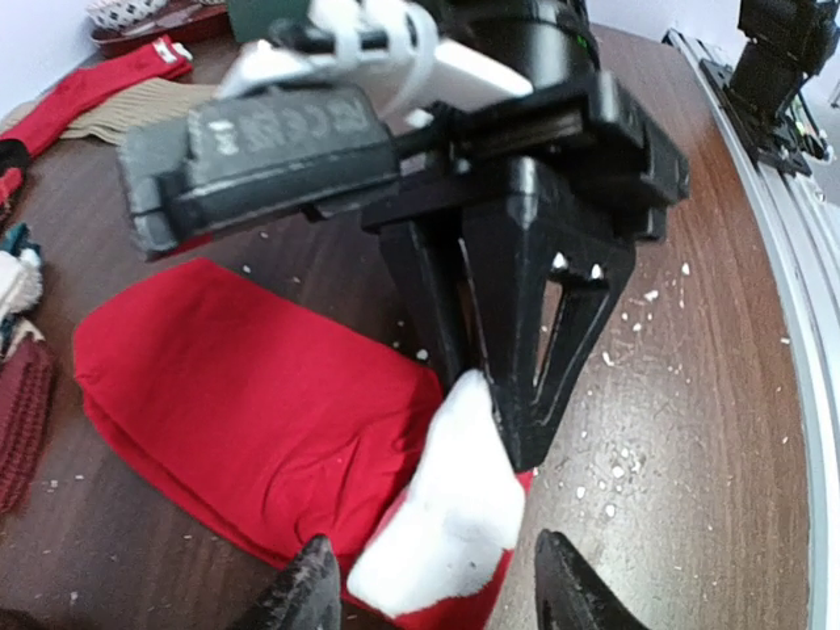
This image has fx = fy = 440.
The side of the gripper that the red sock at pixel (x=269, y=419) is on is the left.
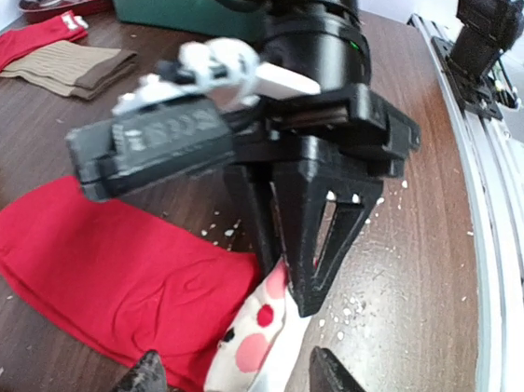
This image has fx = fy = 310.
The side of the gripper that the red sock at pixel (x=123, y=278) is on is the left.
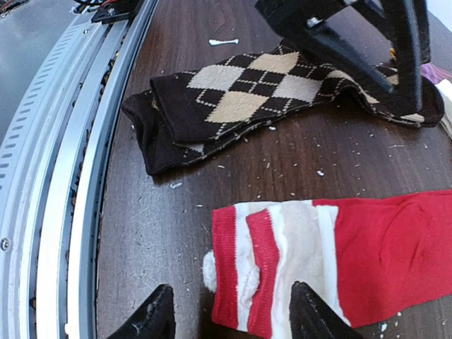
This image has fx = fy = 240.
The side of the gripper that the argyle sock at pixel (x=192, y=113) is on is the left.
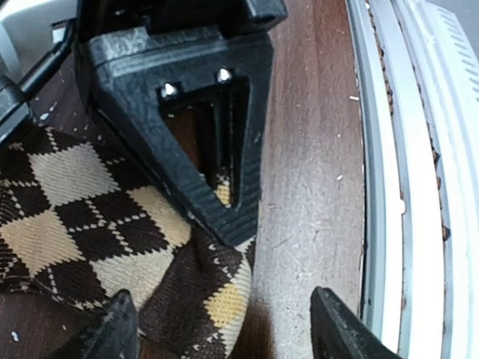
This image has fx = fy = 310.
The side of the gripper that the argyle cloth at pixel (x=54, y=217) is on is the left.
